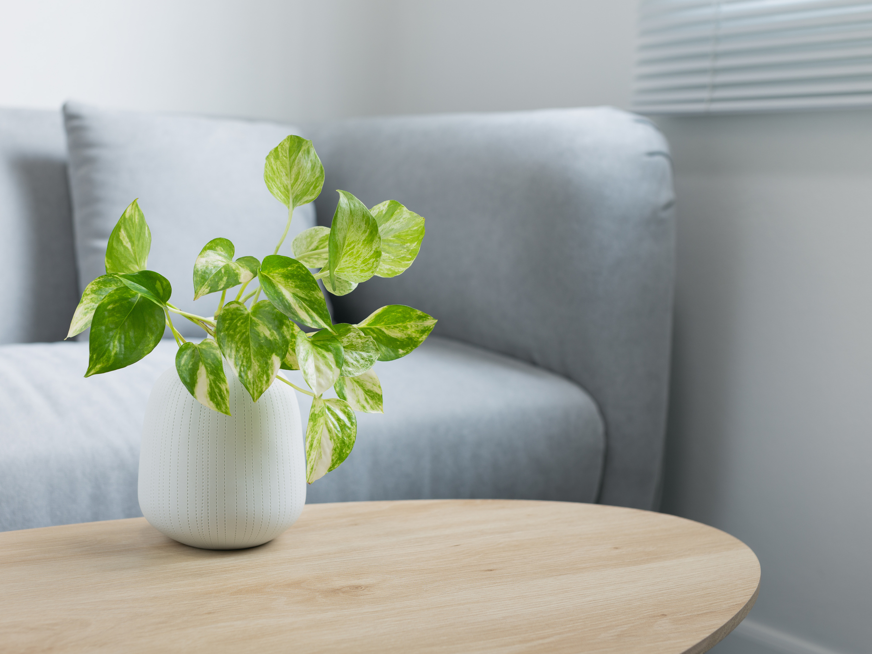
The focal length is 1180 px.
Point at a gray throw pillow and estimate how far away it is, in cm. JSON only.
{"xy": [176, 190], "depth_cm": 199.2}
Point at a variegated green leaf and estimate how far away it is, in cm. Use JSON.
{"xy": [253, 342], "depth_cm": 105.6}
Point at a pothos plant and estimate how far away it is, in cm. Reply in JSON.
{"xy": [275, 317], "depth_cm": 106.5}
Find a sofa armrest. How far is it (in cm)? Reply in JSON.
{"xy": [533, 252], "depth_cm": 192.6}
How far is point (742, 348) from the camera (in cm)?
200.4
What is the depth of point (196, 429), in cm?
111.3
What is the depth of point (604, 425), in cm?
186.3
